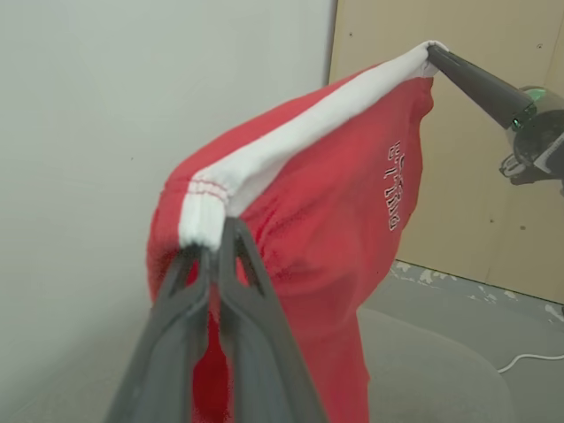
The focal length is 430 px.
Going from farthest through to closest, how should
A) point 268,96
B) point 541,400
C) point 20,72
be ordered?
point 268,96 > point 541,400 > point 20,72

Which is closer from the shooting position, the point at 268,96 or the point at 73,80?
the point at 73,80

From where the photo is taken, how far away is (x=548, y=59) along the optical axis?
3.937 feet

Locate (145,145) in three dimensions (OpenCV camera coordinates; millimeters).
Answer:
(-255, -126, 786)

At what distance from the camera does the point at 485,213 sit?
53.40 inches

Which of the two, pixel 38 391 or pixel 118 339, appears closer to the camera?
pixel 38 391

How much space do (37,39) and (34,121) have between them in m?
0.113

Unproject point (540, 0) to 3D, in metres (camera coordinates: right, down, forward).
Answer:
(0.638, -0.525, 1.167)

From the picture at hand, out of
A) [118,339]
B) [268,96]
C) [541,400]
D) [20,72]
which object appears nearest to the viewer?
[20,72]

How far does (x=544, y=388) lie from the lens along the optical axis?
3.497 feet

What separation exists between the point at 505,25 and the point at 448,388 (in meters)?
0.985

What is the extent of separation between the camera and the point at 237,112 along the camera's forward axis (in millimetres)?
1073

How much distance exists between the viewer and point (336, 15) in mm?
1360

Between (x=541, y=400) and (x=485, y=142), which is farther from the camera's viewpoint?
(x=485, y=142)

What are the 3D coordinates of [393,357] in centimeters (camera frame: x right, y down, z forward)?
(17.4, 22.9, 70.2)

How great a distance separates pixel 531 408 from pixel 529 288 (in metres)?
0.461

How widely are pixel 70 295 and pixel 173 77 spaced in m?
0.459

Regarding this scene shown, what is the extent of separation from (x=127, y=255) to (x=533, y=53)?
113.3 centimetres

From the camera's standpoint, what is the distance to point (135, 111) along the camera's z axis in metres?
0.746

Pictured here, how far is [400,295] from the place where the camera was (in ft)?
4.492

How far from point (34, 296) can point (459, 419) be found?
2.043 feet

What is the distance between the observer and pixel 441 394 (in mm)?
636

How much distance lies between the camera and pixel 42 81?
56.4 centimetres
